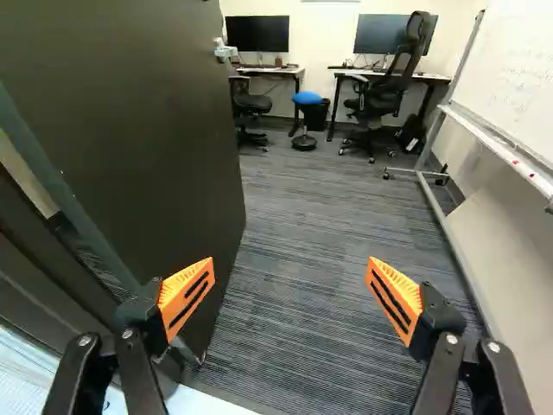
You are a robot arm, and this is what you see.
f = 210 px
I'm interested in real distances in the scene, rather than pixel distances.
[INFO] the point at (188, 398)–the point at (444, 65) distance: 146.3 in
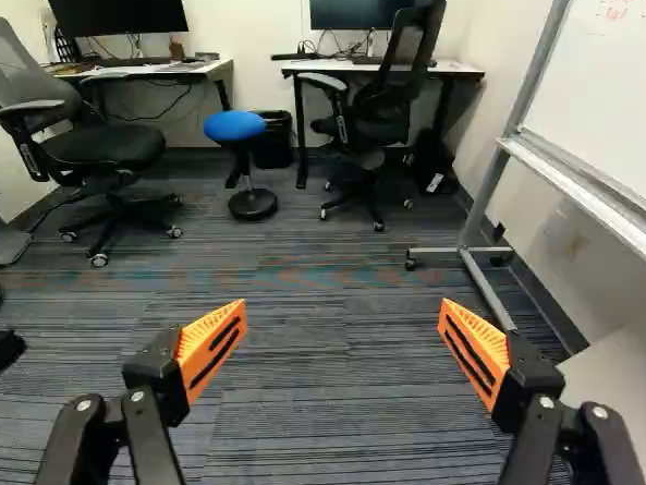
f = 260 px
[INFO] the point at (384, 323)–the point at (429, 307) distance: 9.2 in
